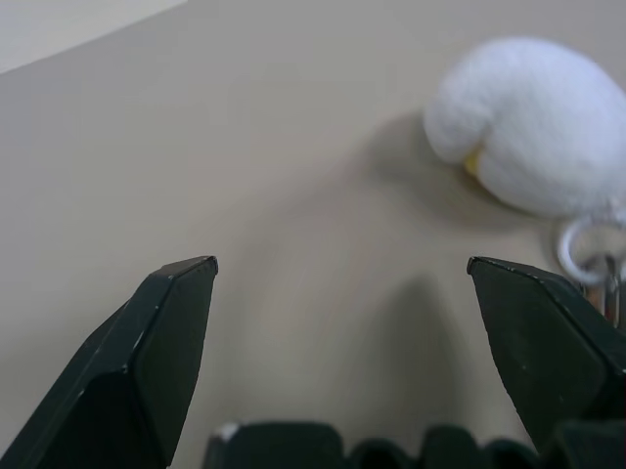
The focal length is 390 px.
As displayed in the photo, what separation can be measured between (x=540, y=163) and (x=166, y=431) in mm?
113

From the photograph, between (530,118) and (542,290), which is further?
(530,118)

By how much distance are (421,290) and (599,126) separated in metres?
0.066

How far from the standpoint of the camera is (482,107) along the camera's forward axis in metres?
0.113

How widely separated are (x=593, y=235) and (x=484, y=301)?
0.060 m

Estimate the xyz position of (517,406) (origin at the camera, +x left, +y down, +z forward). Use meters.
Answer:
(-0.042, 0.035, 0.079)

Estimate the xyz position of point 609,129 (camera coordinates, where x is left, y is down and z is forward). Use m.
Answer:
(-0.080, -0.029, 0.104)

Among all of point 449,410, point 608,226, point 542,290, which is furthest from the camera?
point 608,226

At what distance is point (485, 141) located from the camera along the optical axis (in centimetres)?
11.7

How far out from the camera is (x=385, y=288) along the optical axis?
0.124 meters

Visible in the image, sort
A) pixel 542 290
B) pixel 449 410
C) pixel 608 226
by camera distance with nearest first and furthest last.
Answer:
1. pixel 542 290
2. pixel 449 410
3. pixel 608 226

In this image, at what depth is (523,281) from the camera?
79mm

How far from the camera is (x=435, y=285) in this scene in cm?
12.2

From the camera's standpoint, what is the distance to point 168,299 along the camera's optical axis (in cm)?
7.0

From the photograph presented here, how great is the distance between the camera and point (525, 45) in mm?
112

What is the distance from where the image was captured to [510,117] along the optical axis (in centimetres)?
11.1

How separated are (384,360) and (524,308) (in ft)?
0.146

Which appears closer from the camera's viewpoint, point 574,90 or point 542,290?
point 542,290

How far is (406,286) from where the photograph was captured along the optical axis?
123 millimetres

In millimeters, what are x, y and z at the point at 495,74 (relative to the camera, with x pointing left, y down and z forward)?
(-53, -47, 111)

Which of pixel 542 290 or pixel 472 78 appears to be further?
pixel 472 78

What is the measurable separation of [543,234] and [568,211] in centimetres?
1.4

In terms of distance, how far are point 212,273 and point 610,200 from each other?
12.4cm
